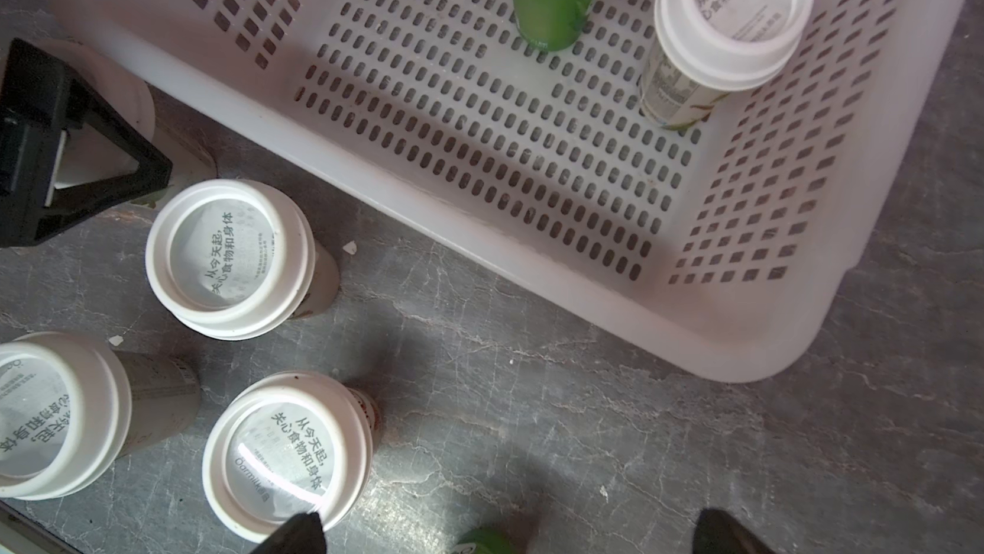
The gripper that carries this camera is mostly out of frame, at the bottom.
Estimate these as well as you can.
Q: In the image, to point at the white perforated basket at pixel (697, 237), up or down for the end effector?
A: Up
Q: The green cup at pixel (552, 12): left or right of the hand?
A: Right
Q: Please estimate the fingertips' distance from the yogurt cup at pixel (55, 404). Roughly is fine. Write numbers in words.
A: Nine inches
